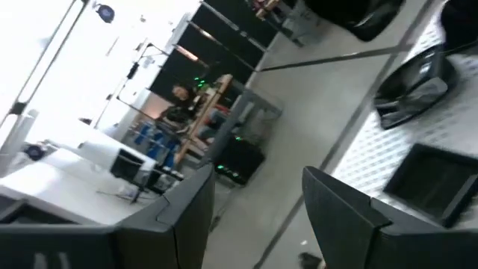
**Question:** Does the square black mini plate at (432,184) lie on the left-hand or right-hand side of the gripper? Return JSON.
**Answer:** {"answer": "right"}

**Question:** 4 cm forward along the gripper axis — would that still leave it short of the square black mini plate at (432,184)? Return JSON.
**Answer:** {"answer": true}

